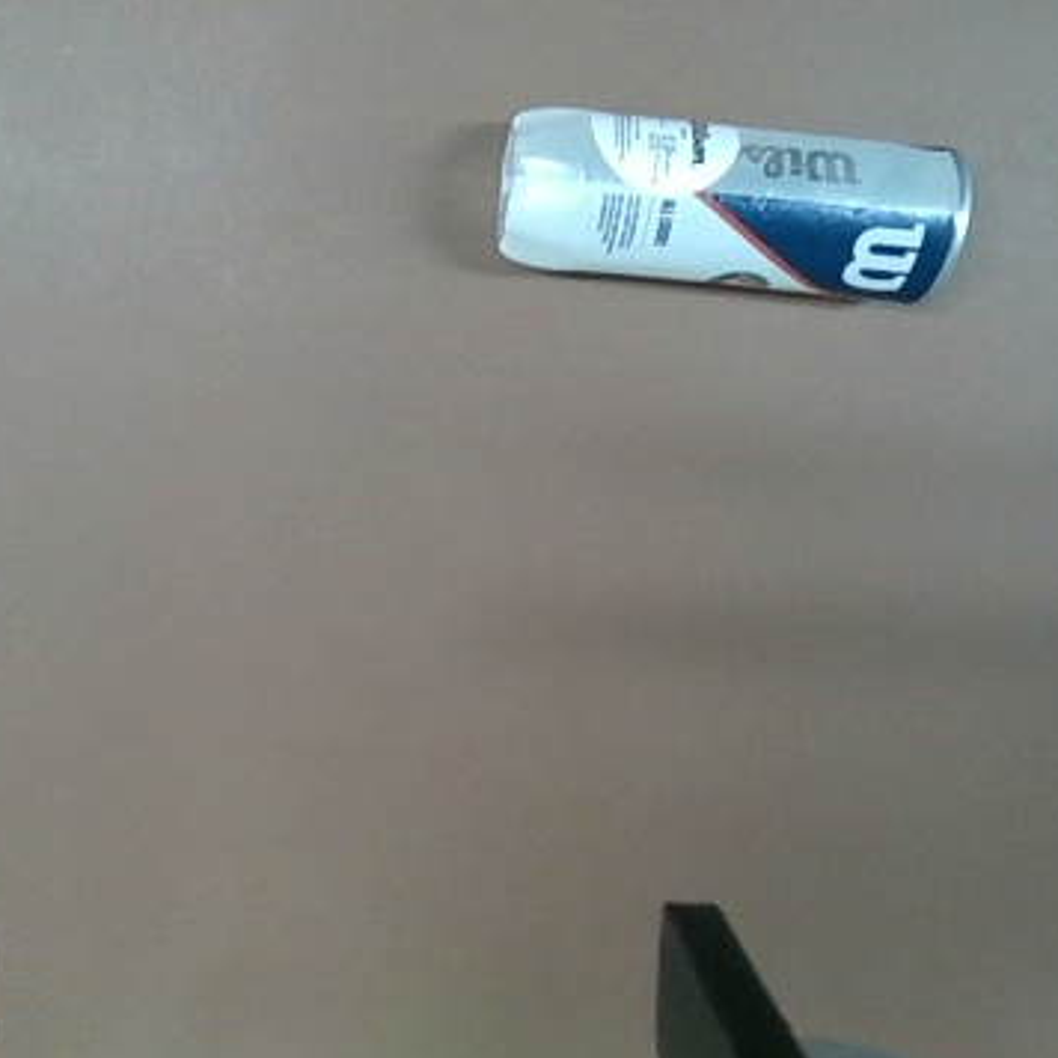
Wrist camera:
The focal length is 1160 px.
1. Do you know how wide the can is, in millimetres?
About 72 millimetres
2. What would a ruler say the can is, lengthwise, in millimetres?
About 214 millimetres
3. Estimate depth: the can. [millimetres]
About 527 millimetres
